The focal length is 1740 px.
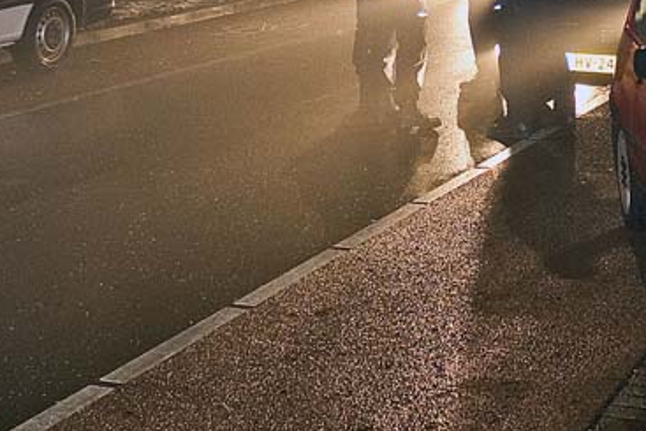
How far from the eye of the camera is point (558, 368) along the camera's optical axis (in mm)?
6430

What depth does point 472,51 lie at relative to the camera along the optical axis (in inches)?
593

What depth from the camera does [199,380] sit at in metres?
6.34

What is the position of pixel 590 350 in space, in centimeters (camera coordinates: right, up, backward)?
(102, -52, -663)

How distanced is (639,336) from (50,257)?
283 cm

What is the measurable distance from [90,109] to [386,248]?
462 cm

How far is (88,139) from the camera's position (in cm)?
1108

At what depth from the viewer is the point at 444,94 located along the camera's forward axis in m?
12.8

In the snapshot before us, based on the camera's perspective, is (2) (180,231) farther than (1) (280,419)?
Yes

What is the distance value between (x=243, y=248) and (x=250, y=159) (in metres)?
2.20

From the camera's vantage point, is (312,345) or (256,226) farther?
(256,226)

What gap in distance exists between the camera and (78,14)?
14.4m

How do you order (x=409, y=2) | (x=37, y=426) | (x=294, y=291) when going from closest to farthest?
(x=37, y=426) < (x=294, y=291) < (x=409, y=2)

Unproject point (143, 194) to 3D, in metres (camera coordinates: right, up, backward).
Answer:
(-0.97, 0.11, -9.43)

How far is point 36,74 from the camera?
13926 millimetres

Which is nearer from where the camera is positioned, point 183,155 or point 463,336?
point 463,336

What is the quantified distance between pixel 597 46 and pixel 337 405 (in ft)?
24.2

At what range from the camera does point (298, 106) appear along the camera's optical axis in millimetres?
12271

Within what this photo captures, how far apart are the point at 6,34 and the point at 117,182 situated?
417 cm

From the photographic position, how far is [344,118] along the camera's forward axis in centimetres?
1171

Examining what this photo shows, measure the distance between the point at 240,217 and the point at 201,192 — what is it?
651mm

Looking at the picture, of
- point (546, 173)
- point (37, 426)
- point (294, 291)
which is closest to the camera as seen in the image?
point (37, 426)

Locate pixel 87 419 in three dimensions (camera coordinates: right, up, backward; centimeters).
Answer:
(-79, -69, -595)
